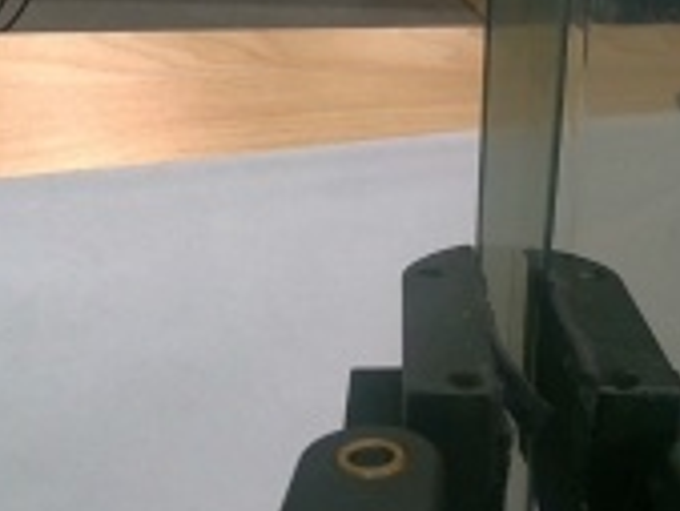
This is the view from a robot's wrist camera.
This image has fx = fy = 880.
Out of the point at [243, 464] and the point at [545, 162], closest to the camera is the point at [545, 162].
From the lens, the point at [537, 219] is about 3.8 inches away.
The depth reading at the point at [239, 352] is 8.5 inches.
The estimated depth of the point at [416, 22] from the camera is 75.3 inches.
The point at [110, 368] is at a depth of 8.0 inches.
